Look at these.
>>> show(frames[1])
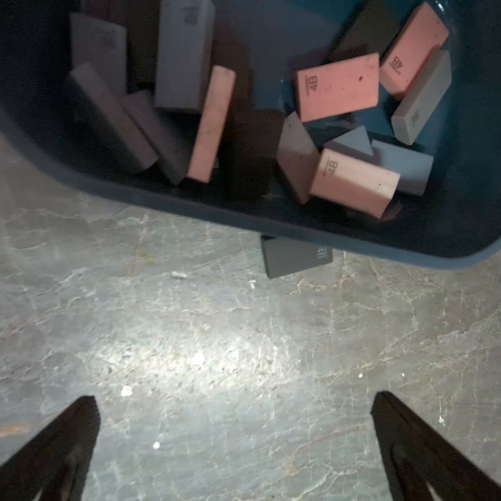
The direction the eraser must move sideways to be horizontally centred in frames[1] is left.
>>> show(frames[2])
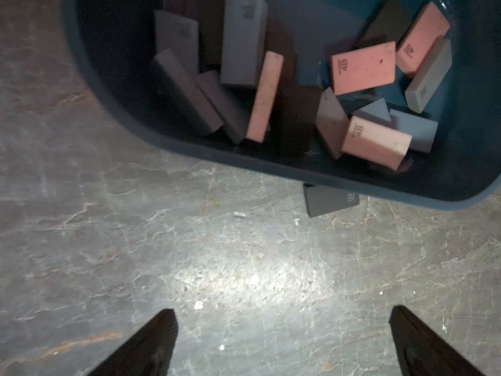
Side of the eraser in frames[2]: right.
